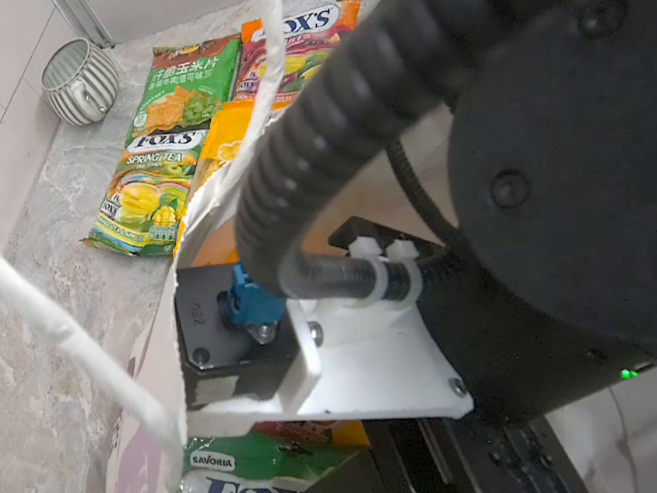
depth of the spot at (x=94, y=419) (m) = 0.445
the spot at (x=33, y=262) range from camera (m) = 0.572
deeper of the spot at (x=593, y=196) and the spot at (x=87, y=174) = spot at (x=87, y=174)
